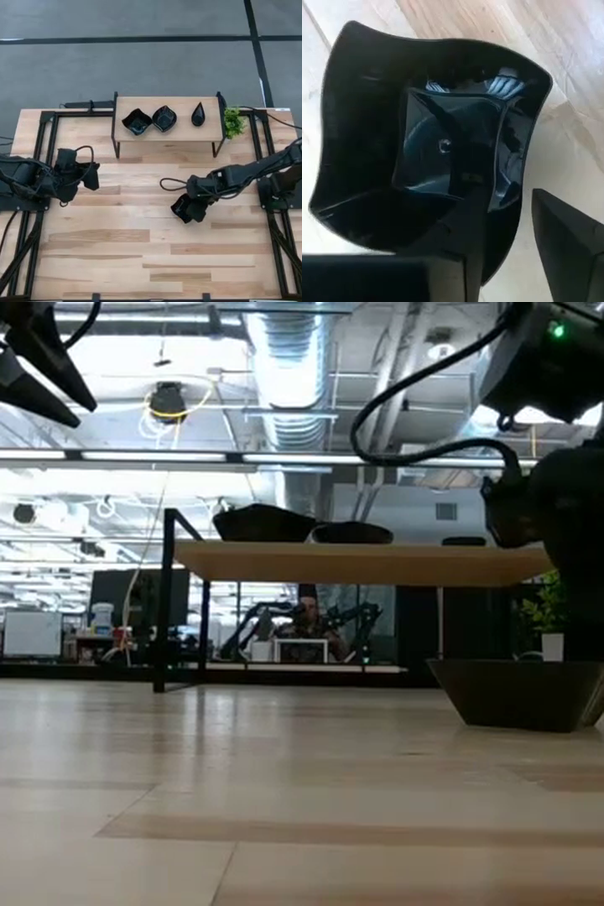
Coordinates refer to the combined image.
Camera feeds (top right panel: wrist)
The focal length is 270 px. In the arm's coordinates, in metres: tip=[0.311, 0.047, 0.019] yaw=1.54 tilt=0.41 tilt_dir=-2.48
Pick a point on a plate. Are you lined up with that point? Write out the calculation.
Plate: pixel (437, 143)
Where the gripper would land: (514, 195)
Offset right in the picture ≈ -0.032 m
Offset up in the picture ≈ 0.022 m
Picture right, in the arm's axes = (cos(yaw), sin(yaw)) = (cos(1.54), sin(1.54)) = (0.031, 1.000)
Picture up, in the arm's axes = (-sin(yaw), cos(yaw)) = (-1.000, 0.031)
Move = offset right × picture right + offset up × picture up = -0.032 × (0.031, 1.000) + 0.022 × (-1.000, 0.031) = (-0.023, -0.031) m
New position = tip + move = (0.311, 0.047) + (-0.023, -0.031) = (0.288, 0.016) m
Length of the move = √((-0.023)² + (-0.031)²) = 0.039 m
Lined up (within 0.02 m)? 0.039 ≥ 0.02, so no
